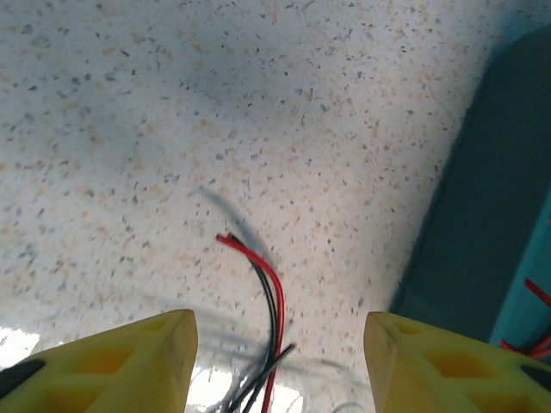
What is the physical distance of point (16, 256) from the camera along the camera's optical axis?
0.13 metres

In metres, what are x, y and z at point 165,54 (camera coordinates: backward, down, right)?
(-0.137, -0.062, -0.045)

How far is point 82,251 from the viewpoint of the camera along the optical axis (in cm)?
13.7

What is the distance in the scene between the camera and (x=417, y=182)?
186 millimetres

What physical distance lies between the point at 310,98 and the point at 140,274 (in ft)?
0.36

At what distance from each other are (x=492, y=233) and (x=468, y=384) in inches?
4.17

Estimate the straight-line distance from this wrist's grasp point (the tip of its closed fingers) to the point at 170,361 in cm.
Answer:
3.1

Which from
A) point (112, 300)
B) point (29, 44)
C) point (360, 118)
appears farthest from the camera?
point (360, 118)

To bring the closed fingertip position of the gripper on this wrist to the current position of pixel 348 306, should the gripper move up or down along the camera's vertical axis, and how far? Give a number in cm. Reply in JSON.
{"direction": "down", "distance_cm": 2.1}

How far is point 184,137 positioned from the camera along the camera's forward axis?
0.14 meters

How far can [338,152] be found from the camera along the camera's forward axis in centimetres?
16.8

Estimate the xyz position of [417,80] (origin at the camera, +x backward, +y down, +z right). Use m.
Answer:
(-0.176, -0.067, 0.075)

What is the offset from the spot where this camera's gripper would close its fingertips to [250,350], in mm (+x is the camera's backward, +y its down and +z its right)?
(-74, 38, -14)

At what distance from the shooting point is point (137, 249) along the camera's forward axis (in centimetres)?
14.3

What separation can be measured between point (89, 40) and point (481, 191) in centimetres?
18.1

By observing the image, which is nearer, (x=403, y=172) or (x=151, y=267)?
(x=151, y=267)

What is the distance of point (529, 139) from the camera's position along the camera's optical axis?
0.14 metres

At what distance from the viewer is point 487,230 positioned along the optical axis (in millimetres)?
146

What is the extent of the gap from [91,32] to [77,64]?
1.3 centimetres

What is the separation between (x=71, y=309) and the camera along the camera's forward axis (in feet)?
0.45

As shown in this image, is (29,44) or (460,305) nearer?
(29,44)

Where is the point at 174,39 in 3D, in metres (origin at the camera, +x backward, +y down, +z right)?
(-0.137, -0.069, -0.042)

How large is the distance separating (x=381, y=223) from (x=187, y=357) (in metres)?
0.13

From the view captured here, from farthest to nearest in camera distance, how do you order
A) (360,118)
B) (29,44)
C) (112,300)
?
(360,118) → (112,300) → (29,44)

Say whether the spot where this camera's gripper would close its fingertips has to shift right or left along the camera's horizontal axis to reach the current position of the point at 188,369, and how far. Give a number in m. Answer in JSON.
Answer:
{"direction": "left", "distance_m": 0.024}

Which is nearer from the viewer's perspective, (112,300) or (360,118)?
(112,300)

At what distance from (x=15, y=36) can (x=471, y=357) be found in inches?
6.74
